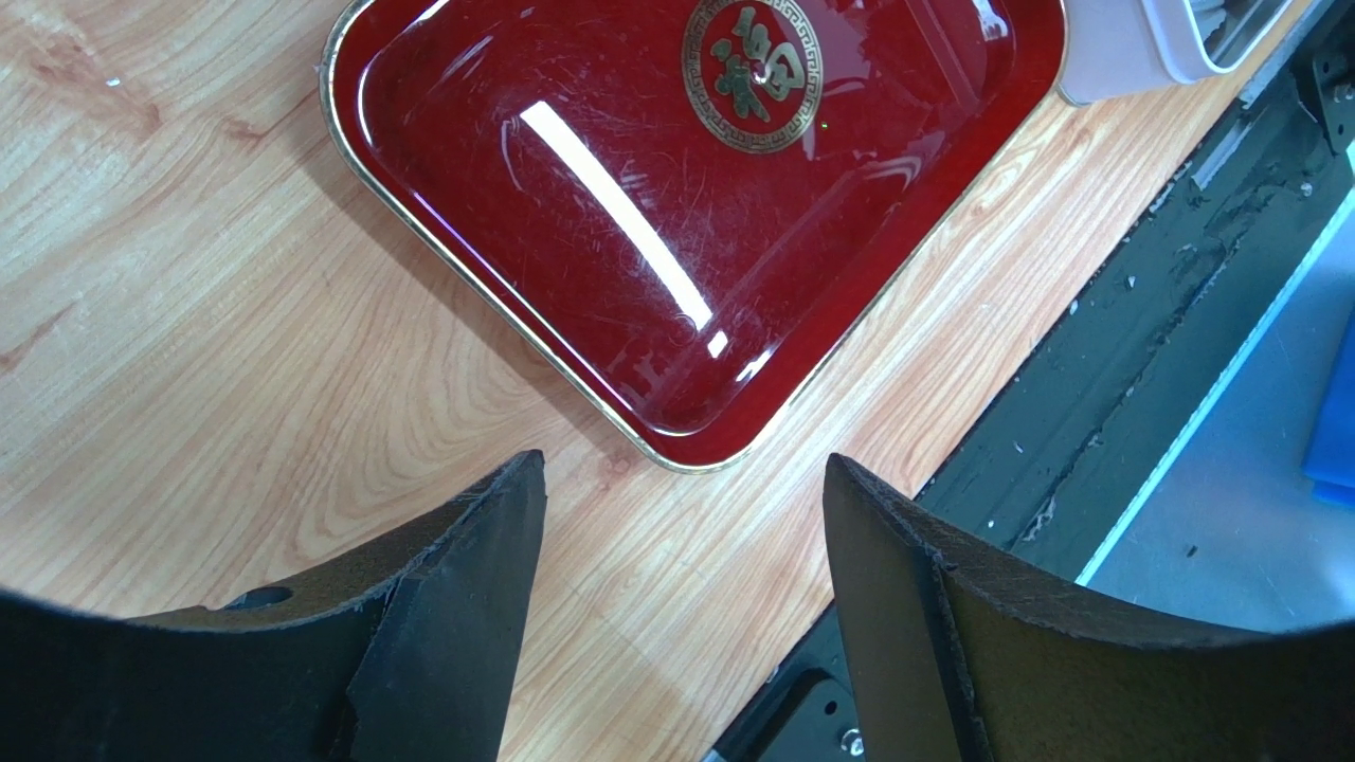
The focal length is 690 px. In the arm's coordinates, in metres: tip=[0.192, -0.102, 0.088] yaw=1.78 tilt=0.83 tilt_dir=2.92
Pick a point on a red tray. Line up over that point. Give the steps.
Red tray: at (680, 167)
Where the gripper would land: (576, 411)
Gap right in the image ~ 0.034 m
Gap up in the image ~ 0.080 m
Image right, in the arm's axes = (cos(yaw), sin(yaw)) = (cos(1.78), sin(1.78)) = (-0.208, 0.978)
Image up, in the arm's axes = (-sin(yaw), cos(yaw)) = (-0.978, -0.208)
Move = gap right * image right + gap up * image up = 0.034 * (-0.208, 0.978) + 0.080 * (-0.978, -0.208) = (-0.085, 0.017) m
Target = tip + move = (0.192, -0.102) + (-0.085, 0.017) = (0.107, -0.085) m
Length of the move = sqrt((-0.085)**2 + 0.017**2) = 0.087 m
Lined up before the move (within 0.02 m)? 0.087 >= 0.02, so no
